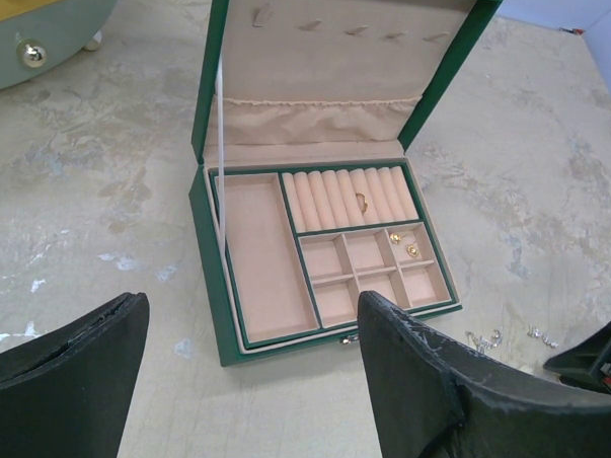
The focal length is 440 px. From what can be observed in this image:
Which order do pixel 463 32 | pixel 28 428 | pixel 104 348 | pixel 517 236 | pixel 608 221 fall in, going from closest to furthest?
1. pixel 28 428
2. pixel 104 348
3. pixel 463 32
4. pixel 517 236
5. pixel 608 221

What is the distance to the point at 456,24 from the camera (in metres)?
0.38

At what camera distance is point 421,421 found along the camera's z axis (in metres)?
0.09

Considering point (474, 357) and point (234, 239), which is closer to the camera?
point (474, 357)

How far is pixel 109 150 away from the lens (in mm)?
414

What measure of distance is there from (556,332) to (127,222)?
0.51m

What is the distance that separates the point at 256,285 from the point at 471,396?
0.32 metres

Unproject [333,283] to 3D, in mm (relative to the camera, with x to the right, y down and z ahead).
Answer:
(24, 49, 394)

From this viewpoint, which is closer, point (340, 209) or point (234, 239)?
point (234, 239)

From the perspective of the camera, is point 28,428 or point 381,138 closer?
point 28,428

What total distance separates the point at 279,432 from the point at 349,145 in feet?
0.92

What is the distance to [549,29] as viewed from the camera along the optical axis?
824 millimetres

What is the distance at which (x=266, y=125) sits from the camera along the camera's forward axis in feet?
1.27

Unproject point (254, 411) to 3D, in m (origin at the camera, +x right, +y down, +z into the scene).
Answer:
(-0.045, 0.159, 0.376)

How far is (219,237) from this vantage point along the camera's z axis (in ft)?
1.16

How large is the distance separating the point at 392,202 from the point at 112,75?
1.059 feet

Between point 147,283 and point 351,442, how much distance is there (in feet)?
0.77

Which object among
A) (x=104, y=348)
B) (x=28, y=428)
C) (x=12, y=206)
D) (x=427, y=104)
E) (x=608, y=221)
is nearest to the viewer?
(x=28, y=428)

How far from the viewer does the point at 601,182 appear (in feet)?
2.29

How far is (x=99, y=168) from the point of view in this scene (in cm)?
40.3

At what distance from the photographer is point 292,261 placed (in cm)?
39.0

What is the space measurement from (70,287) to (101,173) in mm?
113

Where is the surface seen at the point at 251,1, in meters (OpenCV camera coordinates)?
(-0.038, -0.156, 0.296)
